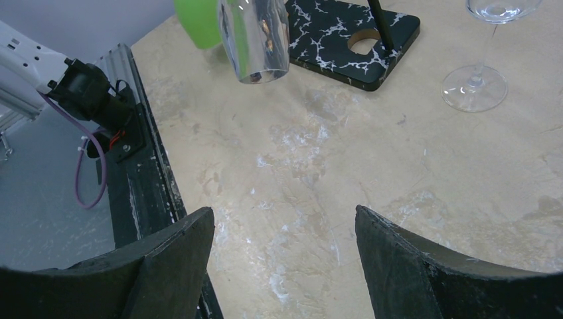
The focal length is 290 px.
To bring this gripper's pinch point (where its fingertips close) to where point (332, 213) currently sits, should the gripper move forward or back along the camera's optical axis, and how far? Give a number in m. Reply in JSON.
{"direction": "forward", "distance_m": 0.218}

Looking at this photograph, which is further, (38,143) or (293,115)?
(38,143)

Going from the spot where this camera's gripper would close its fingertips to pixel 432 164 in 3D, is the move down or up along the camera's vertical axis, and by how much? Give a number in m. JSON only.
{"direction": "up", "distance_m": 0.025}

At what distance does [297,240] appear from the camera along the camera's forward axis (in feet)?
1.204

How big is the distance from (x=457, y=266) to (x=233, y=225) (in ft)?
1.198

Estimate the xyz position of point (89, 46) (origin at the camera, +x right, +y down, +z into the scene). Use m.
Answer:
(-0.516, -0.304, 0.744)

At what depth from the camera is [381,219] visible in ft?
0.383

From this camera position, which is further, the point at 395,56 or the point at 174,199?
the point at 174,199

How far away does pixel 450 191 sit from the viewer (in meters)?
0.329

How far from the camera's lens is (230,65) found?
56.6cm

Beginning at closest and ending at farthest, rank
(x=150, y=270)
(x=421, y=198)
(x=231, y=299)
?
(x=150, y=270) → (x=421, y=198) → (x=231, y=299)

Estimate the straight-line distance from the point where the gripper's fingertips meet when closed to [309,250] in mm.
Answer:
226

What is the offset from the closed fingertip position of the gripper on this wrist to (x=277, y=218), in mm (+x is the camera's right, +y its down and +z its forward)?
(-11, 49, 242)

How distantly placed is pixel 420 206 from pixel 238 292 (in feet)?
0.813

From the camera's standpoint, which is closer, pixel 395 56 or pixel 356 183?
pixel 356 183

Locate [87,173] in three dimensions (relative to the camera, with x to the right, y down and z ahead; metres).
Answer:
(-0.400, 0.021, 0.574)

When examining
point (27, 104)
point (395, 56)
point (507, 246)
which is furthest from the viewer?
point (27, 104)

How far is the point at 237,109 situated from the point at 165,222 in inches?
8.73

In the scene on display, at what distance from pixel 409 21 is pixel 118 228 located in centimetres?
57.3

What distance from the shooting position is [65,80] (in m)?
0.473

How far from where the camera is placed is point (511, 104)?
348mm

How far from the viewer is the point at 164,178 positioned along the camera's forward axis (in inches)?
19.70

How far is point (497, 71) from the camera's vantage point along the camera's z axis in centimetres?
37.0

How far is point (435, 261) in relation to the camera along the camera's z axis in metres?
0.075

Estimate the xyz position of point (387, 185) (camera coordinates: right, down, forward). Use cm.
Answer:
(12.5, 2.7, 35.8)

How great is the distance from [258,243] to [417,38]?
1.265ft

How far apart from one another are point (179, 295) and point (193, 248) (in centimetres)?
1.9
